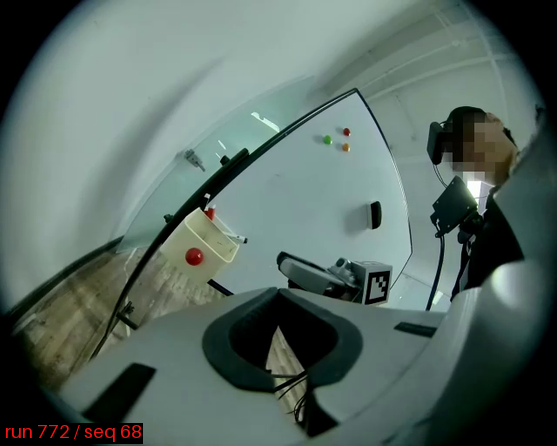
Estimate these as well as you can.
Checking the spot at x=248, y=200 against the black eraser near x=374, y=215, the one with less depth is the spot at x=248, y=200.
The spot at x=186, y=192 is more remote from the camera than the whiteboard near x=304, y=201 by 0.384 m.
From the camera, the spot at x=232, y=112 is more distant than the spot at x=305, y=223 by 0.322 m.
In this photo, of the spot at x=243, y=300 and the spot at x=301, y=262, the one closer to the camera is the spot at x=243, y=300.
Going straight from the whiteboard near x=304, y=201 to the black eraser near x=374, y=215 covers 0.296 m.
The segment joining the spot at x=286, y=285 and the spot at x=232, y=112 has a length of 1.026 m.
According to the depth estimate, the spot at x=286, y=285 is 0.395 m from the camera.
